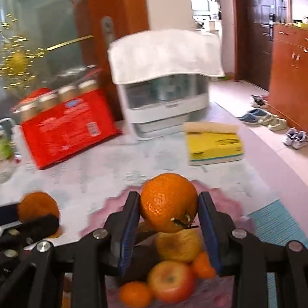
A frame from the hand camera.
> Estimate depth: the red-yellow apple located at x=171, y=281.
~217 mm.
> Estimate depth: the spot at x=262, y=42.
~2137 mm.
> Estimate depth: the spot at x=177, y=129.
~580 mm.
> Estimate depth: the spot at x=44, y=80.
~585 mm.
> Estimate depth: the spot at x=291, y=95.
~1526 mm.
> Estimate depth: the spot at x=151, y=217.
~108 mm.
